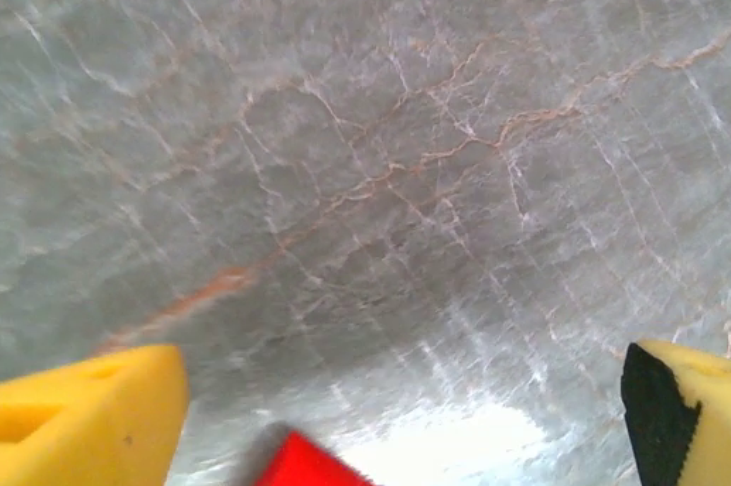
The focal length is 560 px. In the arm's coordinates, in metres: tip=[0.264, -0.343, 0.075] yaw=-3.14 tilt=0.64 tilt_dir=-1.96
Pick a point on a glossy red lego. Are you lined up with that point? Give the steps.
Glossy red lego: pixel (303, 479)
Where the gripper would land if it went straight down: (340, 323)
Gap right in the image: about -0.011 m
Gap up in the image: about -0.036 m
Image right, in the arm's axes = (cos(yaw), sin(yaw)) = (cos(-3.14), sin(-3.14)) = (-1.000, -0.002)
Image up, in the arm's axes = (-sin(yaw), cos(yaw)) = (0.002, -1.000)
Move = gap right * image right + gap up * image up = -0.011 * (-1.000, -0.002) + (-0.036) * (0.002, -1.000) = (0.011, 0.036) m
New position = tip + move = (0.264, -0.343) + (0.011, 0.036) = (0.275, -0.307) m
Distance to move = sqrt(0.011^2 + 0.036^2) = 0.038 m
Lined up (within 0.02 m)? 0.038 >= 0.02, so no
